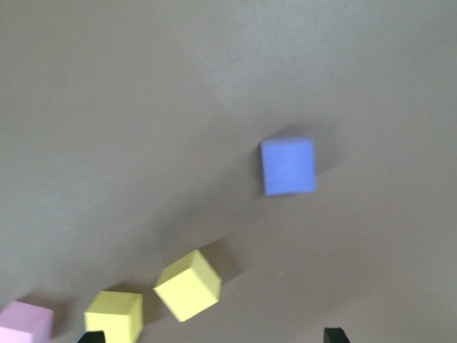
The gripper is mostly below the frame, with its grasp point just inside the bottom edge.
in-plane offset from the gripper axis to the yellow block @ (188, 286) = left 6 centimeters, down 9 centimeters
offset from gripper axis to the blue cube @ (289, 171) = right 7 centimeters, up 6 centimeters
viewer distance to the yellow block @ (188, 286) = 49 centimeters
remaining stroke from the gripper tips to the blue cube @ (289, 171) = 28 centimeters
